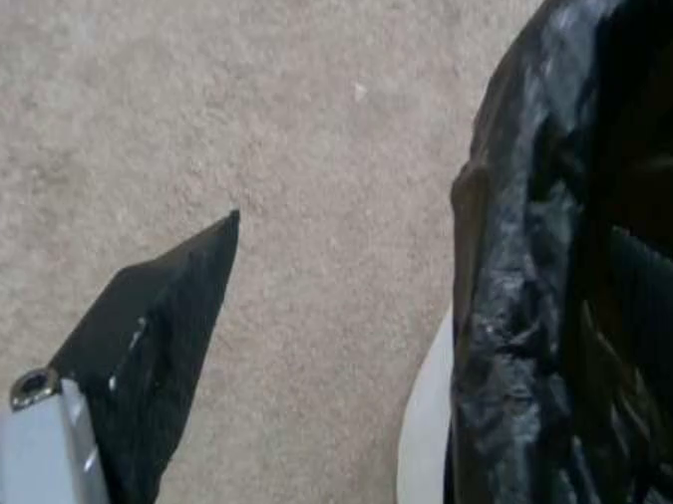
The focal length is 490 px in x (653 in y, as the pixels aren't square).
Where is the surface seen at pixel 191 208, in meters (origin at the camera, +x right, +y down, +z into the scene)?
(-0.114, -0.026, 0.400)

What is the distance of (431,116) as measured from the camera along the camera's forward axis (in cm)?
43.9

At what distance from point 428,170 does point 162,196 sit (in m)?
0.221

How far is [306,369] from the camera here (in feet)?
1.212

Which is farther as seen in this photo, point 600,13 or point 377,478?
point 377,478

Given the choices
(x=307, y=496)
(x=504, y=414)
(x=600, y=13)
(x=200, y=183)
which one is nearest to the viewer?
(x=504, y=414)

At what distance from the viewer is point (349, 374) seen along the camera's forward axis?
1.215ft

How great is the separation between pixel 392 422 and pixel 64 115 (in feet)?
1.056

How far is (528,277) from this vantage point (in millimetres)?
105

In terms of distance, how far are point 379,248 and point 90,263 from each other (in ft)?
0.719

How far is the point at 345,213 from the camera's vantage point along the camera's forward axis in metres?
0.407

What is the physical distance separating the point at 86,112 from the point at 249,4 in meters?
0.158

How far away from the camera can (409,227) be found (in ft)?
1.336

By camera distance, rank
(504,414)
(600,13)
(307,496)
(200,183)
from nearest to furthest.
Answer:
(504,414) < (600,13) < (307,496) < (200,183)

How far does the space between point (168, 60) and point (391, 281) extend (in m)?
0.243

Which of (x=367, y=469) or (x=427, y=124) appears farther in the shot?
(x=427, y=124)

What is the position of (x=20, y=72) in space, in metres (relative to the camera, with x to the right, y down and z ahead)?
(-0.259, -0.112, 0.424)

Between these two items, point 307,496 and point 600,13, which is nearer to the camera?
point 600,13

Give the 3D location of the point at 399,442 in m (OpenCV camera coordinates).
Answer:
(0.047, 0.106, 0.360)

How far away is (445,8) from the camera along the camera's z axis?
476 millimetres

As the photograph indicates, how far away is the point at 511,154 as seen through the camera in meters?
0.114

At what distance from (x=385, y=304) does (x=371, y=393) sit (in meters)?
0.054

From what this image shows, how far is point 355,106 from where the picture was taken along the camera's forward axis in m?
0.438
